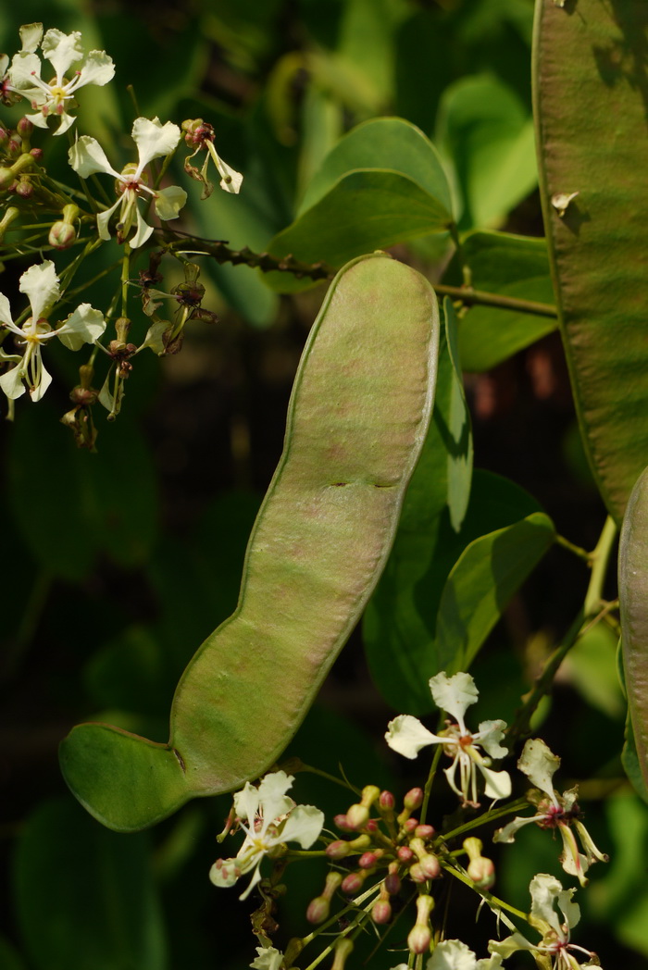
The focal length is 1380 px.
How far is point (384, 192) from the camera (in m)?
0.298
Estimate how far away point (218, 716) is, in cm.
25.8
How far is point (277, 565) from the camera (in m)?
0.260
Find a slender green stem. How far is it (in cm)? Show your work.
Pixel: (600, 566)
Endpoints: (588, 616), (610, 516)
Size in pixels = √((610 - 588)² + (616 - 516)²) = 102 px
Physical size ≈ 2.3 cm
Depth = focal length · physical size / size in pixels = 1380 · 2.3 / 102 = 31.1 cm
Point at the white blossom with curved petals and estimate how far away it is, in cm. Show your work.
Pixel: (456, 740)
Endpoints: (429, 680), (504, 797)
Size in pixels = √((504 - 429)² + (797 - 680)²) = 139 px
Physical size ≈ 2.6 cm
Depth = focal length · physical size / size in pixels = 1380 · 2.6 / 139 = 25.8 cm
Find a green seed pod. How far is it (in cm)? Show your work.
Pixel: (289, 556)
Endpoints: (142, 827), (429, 284)
Size in pixels = √((429 - 142)² + (827 - 284)²) = 614 px
Physical size ≈ 11.6 cm
Depth = focal length · physical size / size in pixels = 1380 · 11.6 / 614 = 26.1 cm
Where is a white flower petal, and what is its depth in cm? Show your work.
Pixel: (540, 765)
Endpoints: (529, 739), (554, 802)
Size in pixels = √((554 - 529)² + (802 - 739)²) = 68 px
Physical size ≈ 1.3 cm
Depth = focal length · physical size / size in pixels = 1380 · 1.3 / 68 = 26.4 cm
